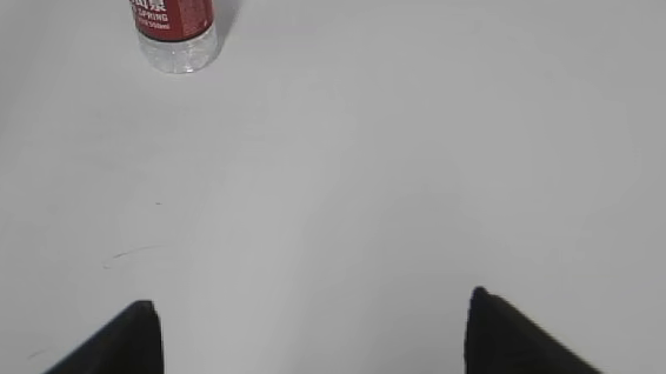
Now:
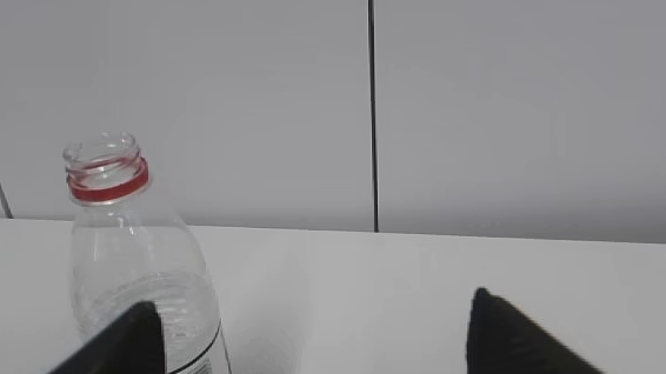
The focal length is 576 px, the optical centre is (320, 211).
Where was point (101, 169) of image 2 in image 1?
out of view
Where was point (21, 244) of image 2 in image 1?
out of view
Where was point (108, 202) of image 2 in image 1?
out of view
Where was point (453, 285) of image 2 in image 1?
out of view
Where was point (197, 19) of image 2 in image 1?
out of view
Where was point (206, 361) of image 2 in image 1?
out of view
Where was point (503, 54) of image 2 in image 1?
out of view
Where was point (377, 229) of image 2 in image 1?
out of view
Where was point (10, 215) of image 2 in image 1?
out of view
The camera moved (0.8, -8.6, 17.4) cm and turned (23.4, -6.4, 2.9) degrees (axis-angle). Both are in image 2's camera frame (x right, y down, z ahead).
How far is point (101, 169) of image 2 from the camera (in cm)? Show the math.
Match in image 1: out of view, so can't triangulate
Estimated depth ≈ 22.7 cm
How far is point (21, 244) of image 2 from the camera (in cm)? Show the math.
Match in image 1: out of view, so can't triangulate
Estimated depth ≈ 60.1 cm
